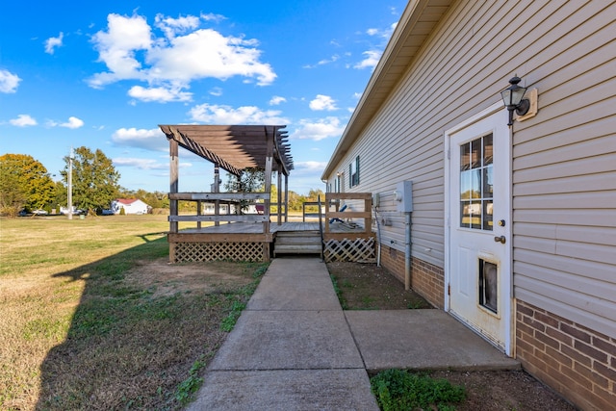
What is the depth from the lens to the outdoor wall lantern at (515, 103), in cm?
237.5
